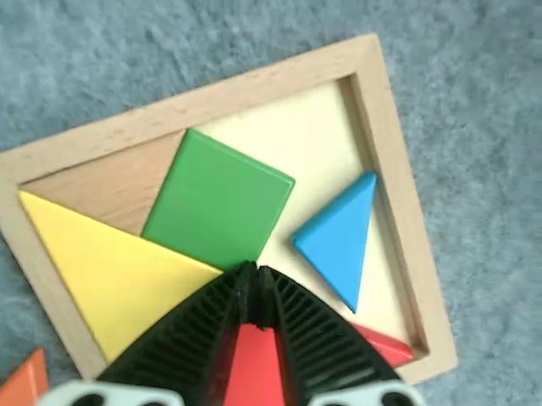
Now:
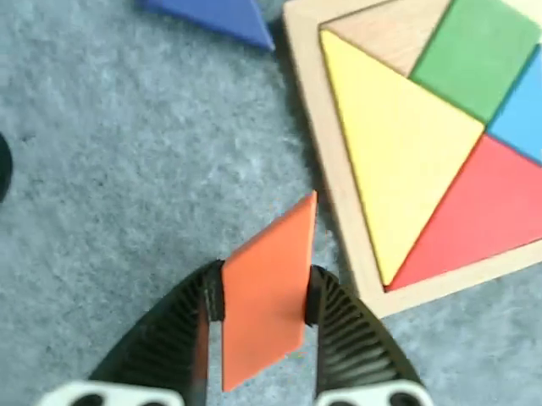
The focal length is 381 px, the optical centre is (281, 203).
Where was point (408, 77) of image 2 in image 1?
[140, 236]
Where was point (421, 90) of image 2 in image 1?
[158, 248]
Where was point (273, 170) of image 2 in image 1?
[9, 330]
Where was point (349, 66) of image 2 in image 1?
[62, 229]
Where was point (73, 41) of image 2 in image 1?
out of view
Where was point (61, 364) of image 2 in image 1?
out of view
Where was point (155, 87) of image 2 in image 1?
out of view
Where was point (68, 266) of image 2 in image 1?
out of view
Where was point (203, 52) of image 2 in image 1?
out of view
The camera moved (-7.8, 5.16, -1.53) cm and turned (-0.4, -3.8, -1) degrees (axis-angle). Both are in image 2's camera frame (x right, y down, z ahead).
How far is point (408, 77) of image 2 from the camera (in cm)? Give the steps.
Same point in image 1: (140, 236)
Lens distortion: small
With the camera's turn undone = (140, 236) rotated by (0.4, 3.8, 1) degrees = (168, 230)
Parallax in x = 168 - 408 = -240 px
Pixels from centre = 168 - 281 = -113 px
Depth = (focal length × move right - pixels from centre × move ahead) / parallax = (381 × (-7.8) - (-113) × (-1.53)) / (-240) = (-2971.8 - 172.89) / (-240) = -3144.69 / (-240) = 13.1 cm
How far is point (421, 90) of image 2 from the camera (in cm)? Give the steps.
Same point in image 1: (158, 248)
Lens distortion: small
With the camera's turn undone = (158, 248) rotated by (0.4, 3.8, 1) degrees = (185, 243)
Parallax in x = 185 - 421 = -236 px
Pixels from centre = 185 - 281 = -96 px
Depth = (focal length × move right - pixels from centre × move ahead) / parallax = (381 × (-7.8) - (-96) × (-1.53)) / (-236) = (-2971.8 - 146.88) / (-236) = -3118.68 / (-236) = 13.2 cm
